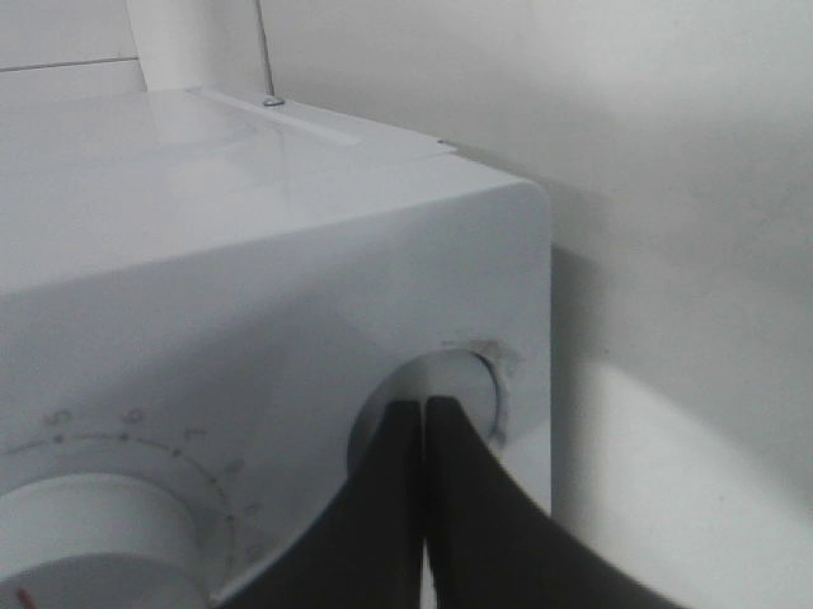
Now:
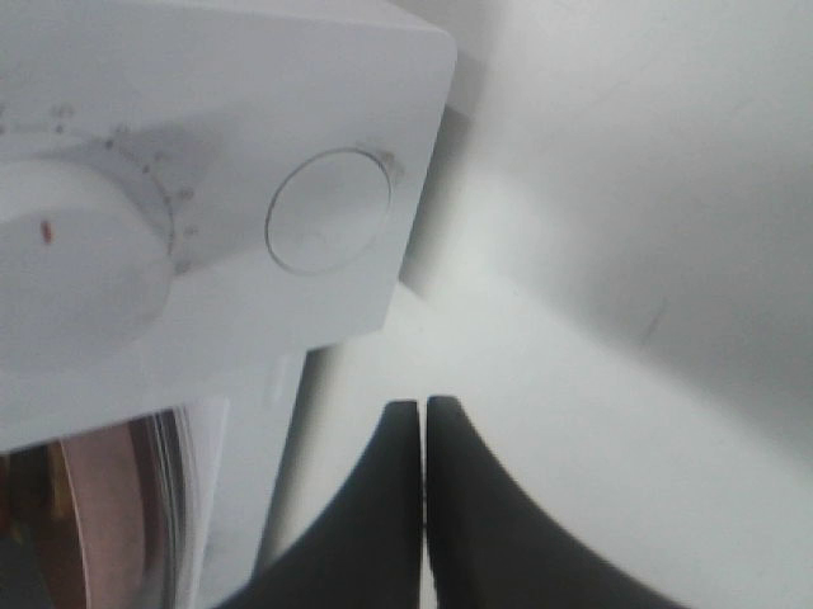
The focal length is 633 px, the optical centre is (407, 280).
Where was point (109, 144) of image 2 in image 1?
[124, 437]
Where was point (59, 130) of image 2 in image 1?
[59, 440]
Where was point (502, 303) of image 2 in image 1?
[704, 505]
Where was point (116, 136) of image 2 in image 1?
[129, 426]
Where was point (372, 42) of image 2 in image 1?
[431, 223]
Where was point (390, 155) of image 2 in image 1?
[493, 343]
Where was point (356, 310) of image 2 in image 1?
hidden
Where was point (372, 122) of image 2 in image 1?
[458, 312]
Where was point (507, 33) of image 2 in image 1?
[616, 155]
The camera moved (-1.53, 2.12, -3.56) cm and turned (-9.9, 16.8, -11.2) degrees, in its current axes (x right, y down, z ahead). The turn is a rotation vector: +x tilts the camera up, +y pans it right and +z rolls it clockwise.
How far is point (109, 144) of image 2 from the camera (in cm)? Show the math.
Same point in image 1: (124, 437)
Lens distortion: small
Corrected for the turn = (124, 437) rotated by (9.9, -16.8, 11.2) degrees = (-151, 257)
Parallax in x = -151 - 109 = -260 px
Pixels from centre = -151 - 407 = -558 px
Depth = (focal length * move right - pixels from centre * move ahead) / parallax = (633 * (-1.53) - (-558) * (-3.56)) / (-260) = (-968.49 - 1986.48) / (-260) = -2954.97 / (-260) = 11.4 cm
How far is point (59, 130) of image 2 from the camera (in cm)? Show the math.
Same point in image 1: (59, 440)
Lens distortion: small
Corrected for the turn = (59, 440) rotated by (9.9, -16.8, 11.2) degrees = (-248, 246)
Parallax in x = -248 - 59 = -307 px
Pixels from centre = -248 - 407 = -655 px
Depth = (focal length * move right - pixels from centre * move ahead) / parallax = (633 * (-1.53) - (-655) * (-3.56)) / (-307) = (-968.49 - 2331.8) / (-307) = -3300.29 / (-307) = 10.8 cm
